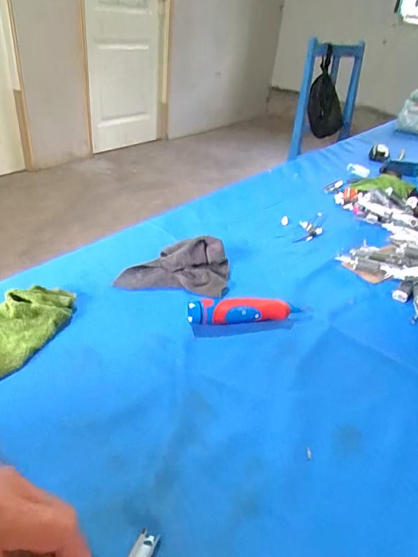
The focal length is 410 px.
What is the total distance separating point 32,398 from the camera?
1.343ft

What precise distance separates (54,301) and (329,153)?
98.0 centimetres

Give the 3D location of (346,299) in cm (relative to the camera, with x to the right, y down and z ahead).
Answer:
(19.6, 2.9, 58.8)

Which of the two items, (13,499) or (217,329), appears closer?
(13,499)

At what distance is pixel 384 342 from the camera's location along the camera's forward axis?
20.26 inches

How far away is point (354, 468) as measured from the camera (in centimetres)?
36.7

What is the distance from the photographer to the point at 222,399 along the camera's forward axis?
1.376 feet

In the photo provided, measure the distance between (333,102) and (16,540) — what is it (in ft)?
6.12

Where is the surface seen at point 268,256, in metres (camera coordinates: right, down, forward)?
(0.097, -0.036, 0.667)

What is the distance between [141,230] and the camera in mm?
688

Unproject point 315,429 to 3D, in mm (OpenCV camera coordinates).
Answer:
(103, 146, 401)

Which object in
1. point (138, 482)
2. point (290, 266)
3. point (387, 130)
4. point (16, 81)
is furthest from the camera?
point (16, 81)

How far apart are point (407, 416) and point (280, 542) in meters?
0.19

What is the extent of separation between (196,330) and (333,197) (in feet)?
1.75

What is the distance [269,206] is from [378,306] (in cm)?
32.4

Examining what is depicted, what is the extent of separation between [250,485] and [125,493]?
103 millimetres

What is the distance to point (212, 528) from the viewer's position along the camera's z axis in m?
0.32

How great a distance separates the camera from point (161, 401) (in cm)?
41.3

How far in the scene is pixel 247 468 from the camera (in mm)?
358

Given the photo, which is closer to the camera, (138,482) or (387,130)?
(138,482)

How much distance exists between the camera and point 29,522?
0.24 m

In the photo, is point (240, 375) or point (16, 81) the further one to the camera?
point (16, 81)

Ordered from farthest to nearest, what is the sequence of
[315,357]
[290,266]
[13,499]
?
[290,266]
[315,357]
[13,499]
